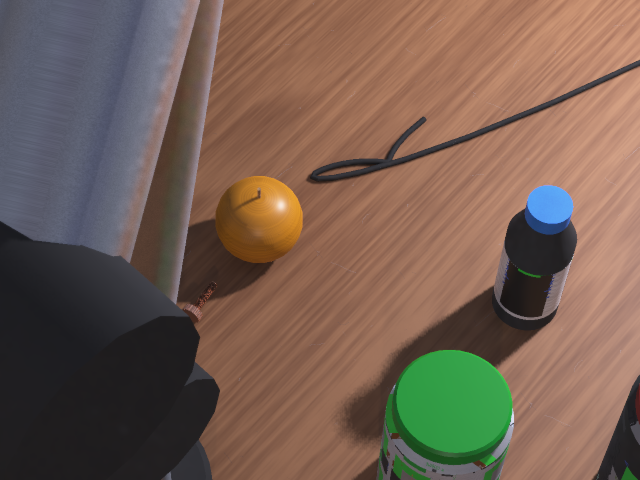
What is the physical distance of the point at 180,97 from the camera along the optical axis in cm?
76.6

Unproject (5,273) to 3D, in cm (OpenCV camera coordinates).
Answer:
(-10.7, 1.1, 58.4)

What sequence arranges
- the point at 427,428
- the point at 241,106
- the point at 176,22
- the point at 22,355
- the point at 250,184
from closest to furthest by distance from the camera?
the point at 22,355, the point at 176,22, the point at 427,428, the point at 250,184, the point at 241,106

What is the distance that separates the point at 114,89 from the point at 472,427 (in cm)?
47.9

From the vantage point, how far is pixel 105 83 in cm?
61.0

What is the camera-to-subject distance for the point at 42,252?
1.940ft

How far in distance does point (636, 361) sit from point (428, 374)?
21.5cm

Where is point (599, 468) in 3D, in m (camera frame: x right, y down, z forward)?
(0.185, 0.152, 1.137)

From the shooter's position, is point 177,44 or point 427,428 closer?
point 177,44

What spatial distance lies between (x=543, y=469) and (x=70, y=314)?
0.63 metres

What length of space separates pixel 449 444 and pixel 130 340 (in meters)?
0.47

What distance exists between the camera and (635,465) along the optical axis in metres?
1.04

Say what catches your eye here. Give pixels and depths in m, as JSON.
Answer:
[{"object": "bolt", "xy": [199, 303], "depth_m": 1.201}, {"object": "jar", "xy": [446, 420], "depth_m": 1.032}]

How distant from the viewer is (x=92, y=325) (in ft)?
1.88

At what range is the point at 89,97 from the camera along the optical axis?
608mm

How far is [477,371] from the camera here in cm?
105.0

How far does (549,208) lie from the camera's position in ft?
3.65

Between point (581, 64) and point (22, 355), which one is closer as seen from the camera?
point (22, 355)
